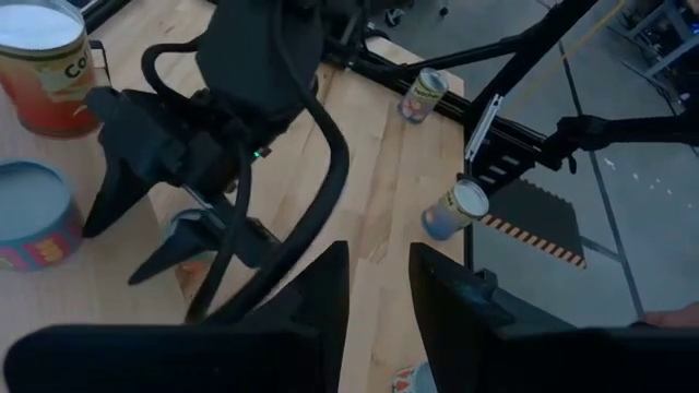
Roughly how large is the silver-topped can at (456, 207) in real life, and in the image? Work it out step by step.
Actual span ≈ 11.8 cm
Opposite edges: (424, 229), (482, 191)
Apparent span = √((482 − 424)² + (229 − 191)²) = 69 px
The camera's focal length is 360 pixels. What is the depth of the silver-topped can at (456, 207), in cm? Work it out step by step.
Distance = focal length × actual span / apparent span = 360 × 11.8 / 69 = 61.6 cm
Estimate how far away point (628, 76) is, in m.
4.52
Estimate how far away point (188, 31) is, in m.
0.65
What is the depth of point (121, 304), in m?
0.28
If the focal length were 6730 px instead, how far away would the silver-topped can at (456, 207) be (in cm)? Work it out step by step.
Distance = focal length × actual span / apparent span = 6730 × 11.8 / 69 = 1150.9 cm
